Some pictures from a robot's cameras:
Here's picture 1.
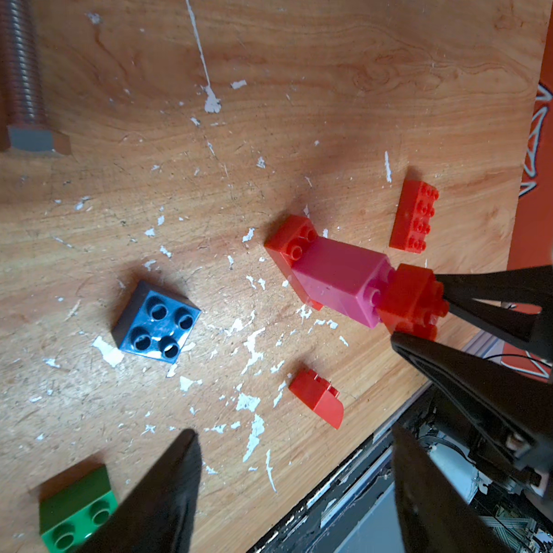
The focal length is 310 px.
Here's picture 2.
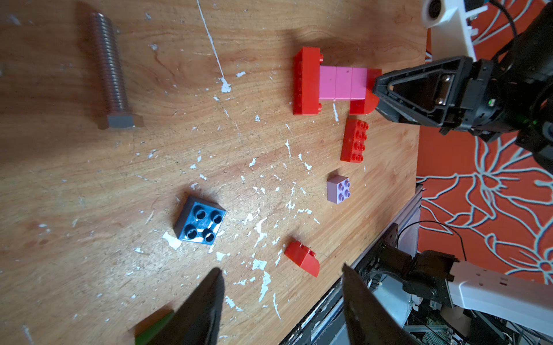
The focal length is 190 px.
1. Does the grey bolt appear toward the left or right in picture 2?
Left.
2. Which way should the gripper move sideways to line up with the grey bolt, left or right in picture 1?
Left.
